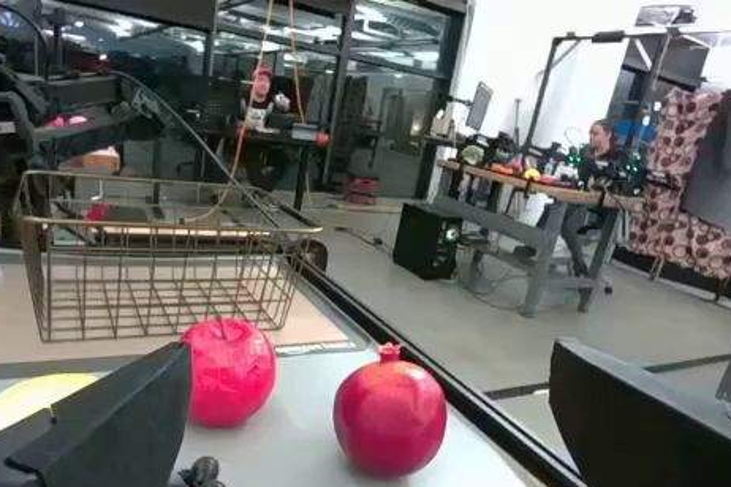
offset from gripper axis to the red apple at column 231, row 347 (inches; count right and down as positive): (-3.4, 4.9)
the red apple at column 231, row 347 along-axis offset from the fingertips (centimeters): 24.3
